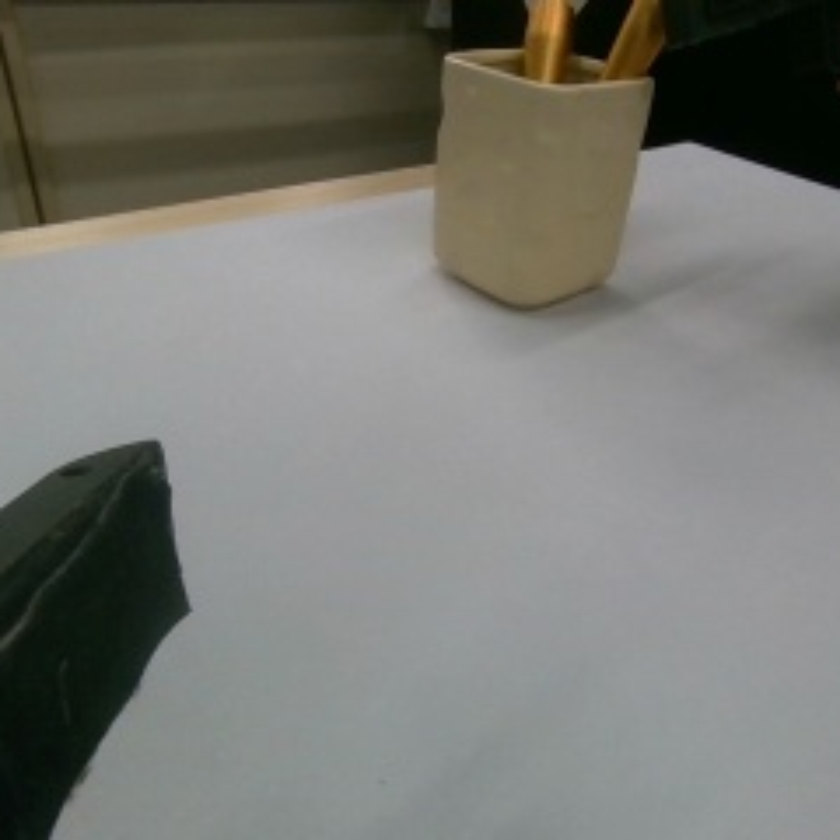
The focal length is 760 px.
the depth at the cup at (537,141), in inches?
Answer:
13.1
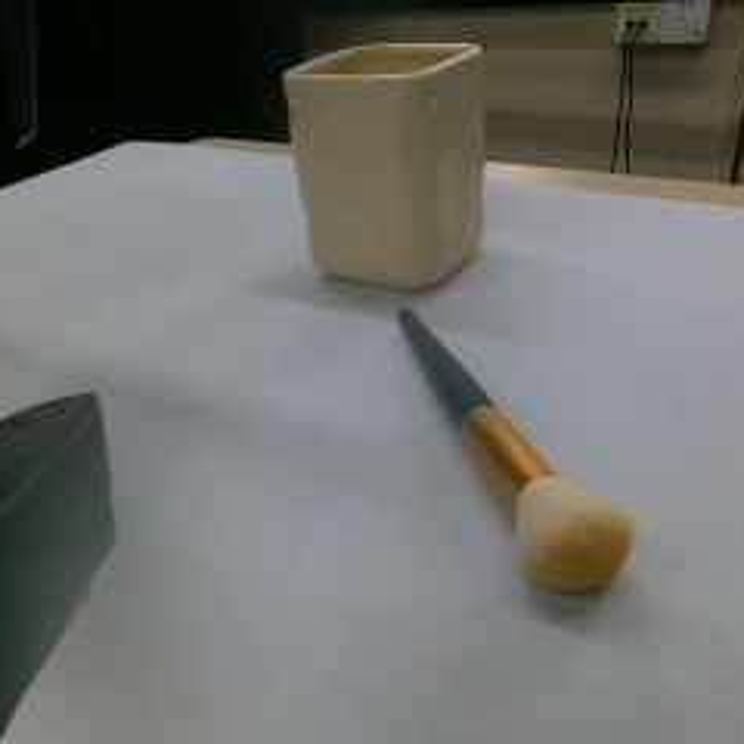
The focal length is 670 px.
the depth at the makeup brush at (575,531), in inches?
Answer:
7.0
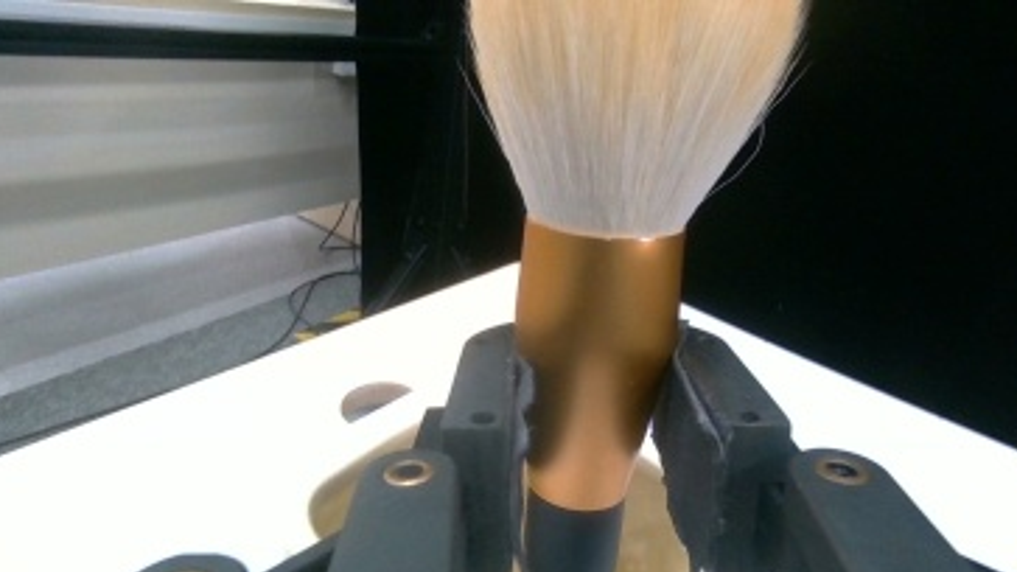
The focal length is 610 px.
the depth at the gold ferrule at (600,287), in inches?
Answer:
3.3
